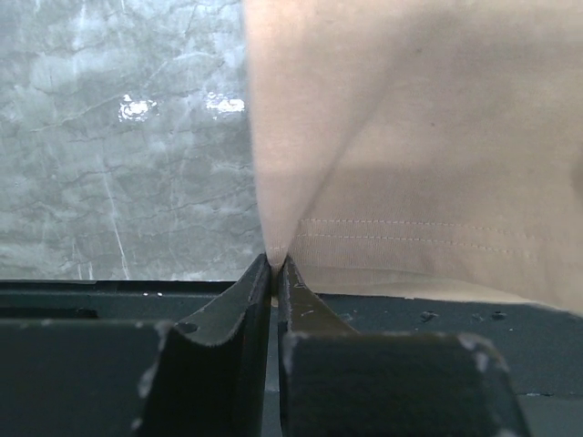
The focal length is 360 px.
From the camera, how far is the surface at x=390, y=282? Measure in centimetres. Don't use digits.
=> fifteen centimetres
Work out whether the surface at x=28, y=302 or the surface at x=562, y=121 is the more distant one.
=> the surface at x=28, y=302
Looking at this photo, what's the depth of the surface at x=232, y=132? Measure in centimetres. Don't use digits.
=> thirteen centimetres
